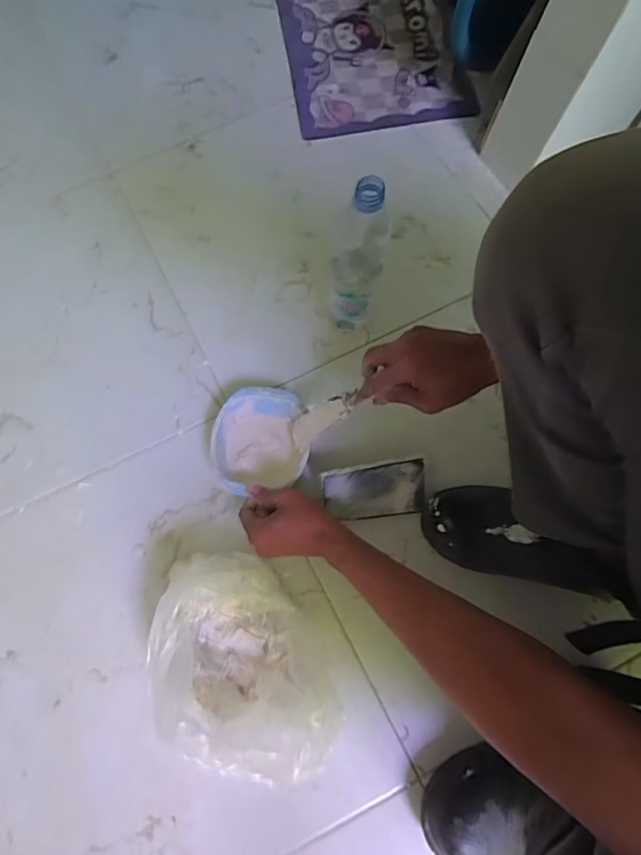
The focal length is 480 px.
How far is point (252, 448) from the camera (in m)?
0.615
